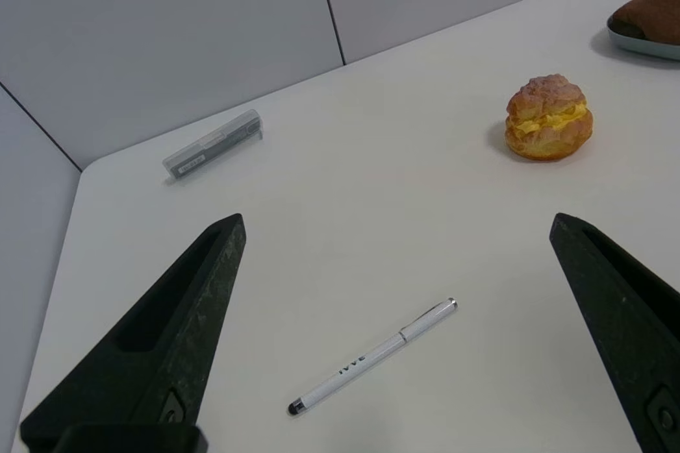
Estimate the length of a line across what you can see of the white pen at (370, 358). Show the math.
Real size: about 14.0 cm
Opposite edges: (289, 413), (455, 301)
Size in pixels = sqrt((455 - 289)^2 + (413 - 301)^2) = 200 px
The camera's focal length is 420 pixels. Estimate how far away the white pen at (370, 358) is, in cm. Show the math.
Depth = focal length * real size / size in pixels = 420 * 14.0 / 200 = 29.4 cm
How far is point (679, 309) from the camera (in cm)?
8.5
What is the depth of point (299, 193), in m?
0.439
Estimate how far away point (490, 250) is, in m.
0.338
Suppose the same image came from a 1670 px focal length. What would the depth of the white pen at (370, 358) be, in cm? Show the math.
Depth = focal length * real size / size in pixels = 1670 * 14.0 / 200 = 116.9 cm
